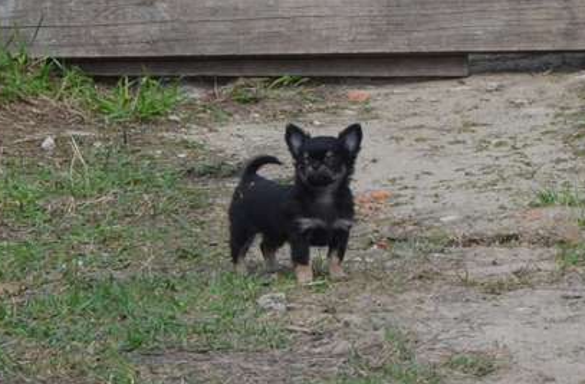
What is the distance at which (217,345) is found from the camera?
6694mm

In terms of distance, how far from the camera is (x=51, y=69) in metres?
11.0

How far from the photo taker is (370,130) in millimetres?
10356

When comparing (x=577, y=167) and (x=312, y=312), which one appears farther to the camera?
(x=577, y=167)

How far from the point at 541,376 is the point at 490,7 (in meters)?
5.23

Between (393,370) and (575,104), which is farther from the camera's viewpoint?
(575,104)

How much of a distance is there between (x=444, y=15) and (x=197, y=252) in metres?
3.44

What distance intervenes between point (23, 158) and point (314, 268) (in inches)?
93.6

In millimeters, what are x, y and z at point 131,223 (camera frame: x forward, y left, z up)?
(8701, 761, -150)

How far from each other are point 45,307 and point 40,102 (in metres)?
3.45

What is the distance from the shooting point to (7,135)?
32.8 feet

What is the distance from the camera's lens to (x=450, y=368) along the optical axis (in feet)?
20.8

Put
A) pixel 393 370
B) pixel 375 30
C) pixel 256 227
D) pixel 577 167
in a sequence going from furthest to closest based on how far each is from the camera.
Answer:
pixel 375 30
pixel 577 167
pixel 256 227
pixel 393 370

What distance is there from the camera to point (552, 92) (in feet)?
35.5

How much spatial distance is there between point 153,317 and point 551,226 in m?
2.03

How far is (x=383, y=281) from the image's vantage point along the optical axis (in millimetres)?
7543

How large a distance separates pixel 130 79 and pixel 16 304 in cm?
397

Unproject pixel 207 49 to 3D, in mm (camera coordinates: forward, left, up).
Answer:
(11041, 508, 852)

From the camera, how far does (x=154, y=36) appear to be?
11017 millimetres

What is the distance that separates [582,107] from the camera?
10.4 m

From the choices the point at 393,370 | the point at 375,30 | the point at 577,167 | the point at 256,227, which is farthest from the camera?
the point at 375,30

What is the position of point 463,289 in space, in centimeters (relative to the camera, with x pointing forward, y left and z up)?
(733, -68, -39)

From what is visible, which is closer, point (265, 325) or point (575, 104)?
point (265, 325)
